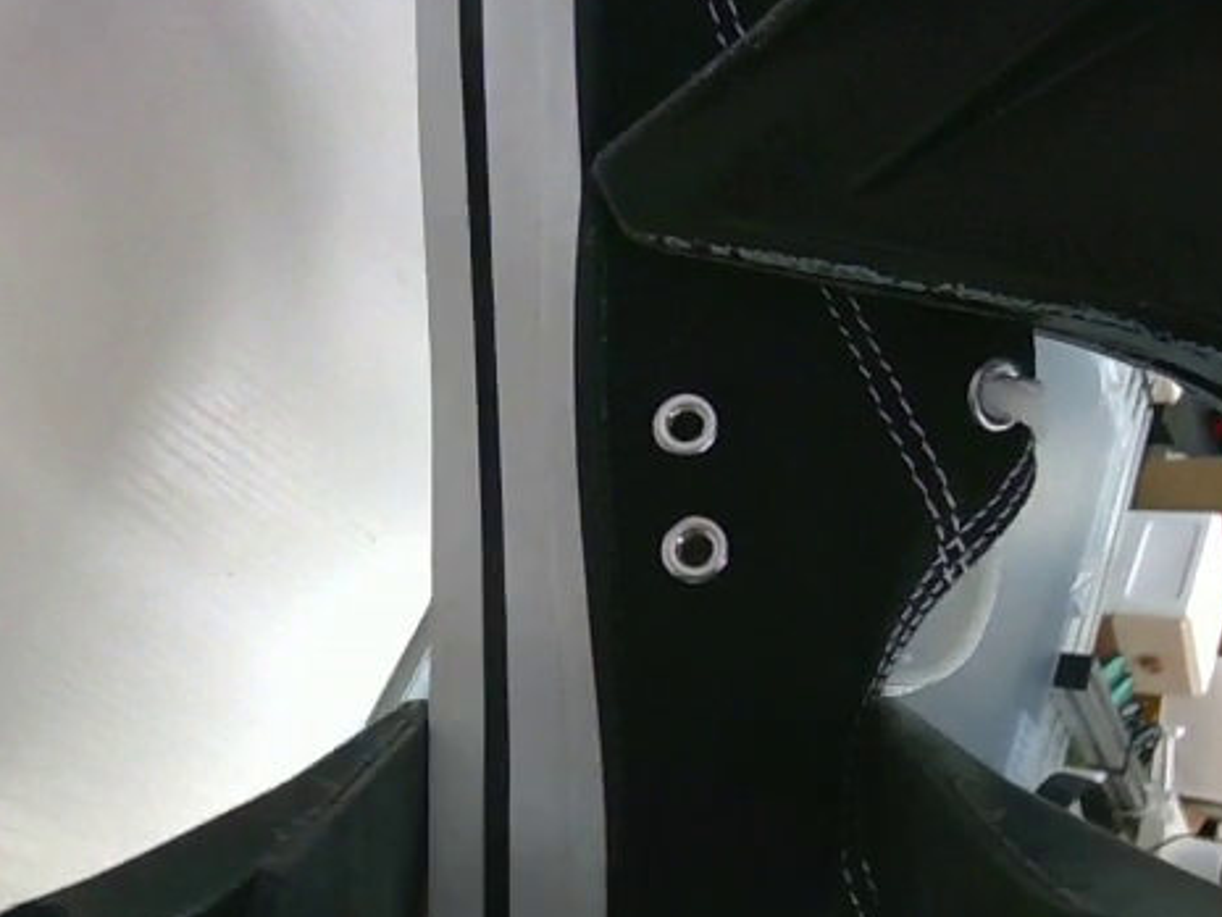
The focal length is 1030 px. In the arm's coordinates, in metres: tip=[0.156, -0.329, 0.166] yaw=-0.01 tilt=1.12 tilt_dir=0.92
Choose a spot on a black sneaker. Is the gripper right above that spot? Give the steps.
Black sneaker: at (718, 476)
Going straight down, the gripper lands at: (647, 727)
Offset right in the image ≈ -0.006 m, after correcting for the viewing angle (in raw pixels, the point is right of the landing spot)
Offset up in the image ≈ 0.035 m
Image right, in the arm's axes = (cos(yaw), sin(yaw)) = (cos(-0.01), sin(-0.01)) = (1.000, -0.010)
Image up, in the arm's axes = (-sin(yaw), cos(yaw)) = (0.010, 1.000)
Move = offset right × image right + offset up × image up = -0.006 × (1.000, -0.010) + 0.035 × (0.010, 1.000) = (-0.006, 0.035) m
Goal = tip + move = (0.156, -0.329) + (-0.006, 0.035) = (0.150, -0.294) m
Distance to move = √((-0.006)² + 0.035²) = 0.036 m
Lined up (within 0.02 m)? 0.036 ≥ 0.02, so no
